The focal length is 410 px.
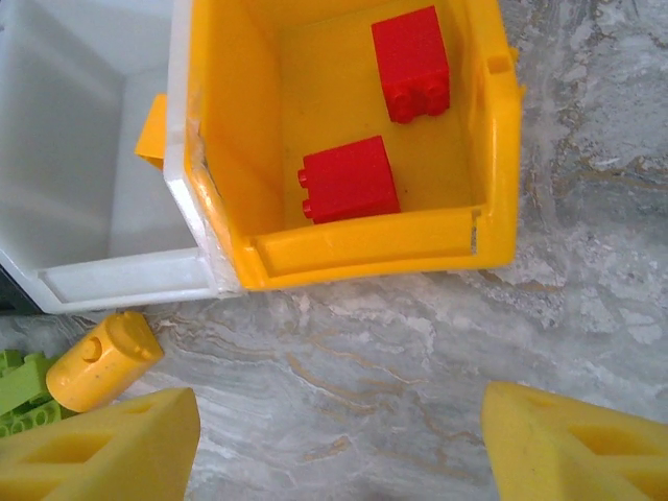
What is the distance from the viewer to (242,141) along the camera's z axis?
18.7 cm

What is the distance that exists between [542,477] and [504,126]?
4.08 inches

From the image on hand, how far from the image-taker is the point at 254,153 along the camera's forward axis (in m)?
0.196

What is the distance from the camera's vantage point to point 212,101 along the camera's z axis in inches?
6.53

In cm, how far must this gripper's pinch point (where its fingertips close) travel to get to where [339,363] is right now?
11.1

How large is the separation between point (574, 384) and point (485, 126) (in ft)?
0.382

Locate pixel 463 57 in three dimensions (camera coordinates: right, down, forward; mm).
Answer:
(53, -80, 168)

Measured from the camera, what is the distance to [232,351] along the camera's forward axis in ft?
0.721

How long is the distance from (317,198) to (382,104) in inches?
2.99

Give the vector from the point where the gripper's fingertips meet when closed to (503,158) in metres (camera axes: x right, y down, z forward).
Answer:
(0.056, -0.067, 0.045)

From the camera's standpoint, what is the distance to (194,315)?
23.1 cm

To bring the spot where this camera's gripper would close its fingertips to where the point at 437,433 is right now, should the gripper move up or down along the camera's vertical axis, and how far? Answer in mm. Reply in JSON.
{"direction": "down", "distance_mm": 47}

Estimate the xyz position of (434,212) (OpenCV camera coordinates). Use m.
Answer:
(0.039, -0.015, 0.162)

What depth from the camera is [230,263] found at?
0.594ft

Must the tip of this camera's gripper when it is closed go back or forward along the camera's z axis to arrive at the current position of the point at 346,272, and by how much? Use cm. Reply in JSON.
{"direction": "forward", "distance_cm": 8.4}

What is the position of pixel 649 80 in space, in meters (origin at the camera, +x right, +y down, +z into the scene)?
(0.150, -0.081, 0.192)

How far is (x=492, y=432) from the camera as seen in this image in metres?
0.089

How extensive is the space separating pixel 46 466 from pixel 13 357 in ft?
0.806

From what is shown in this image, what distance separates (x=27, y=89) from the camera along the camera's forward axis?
0.209 meters

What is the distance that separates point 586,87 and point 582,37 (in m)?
0.029

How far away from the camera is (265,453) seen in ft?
0.662

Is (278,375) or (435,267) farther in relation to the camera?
(278,375)

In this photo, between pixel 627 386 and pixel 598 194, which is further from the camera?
pixel 598 194

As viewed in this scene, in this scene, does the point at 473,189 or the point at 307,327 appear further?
the point at 307,327

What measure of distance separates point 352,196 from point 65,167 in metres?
0.164
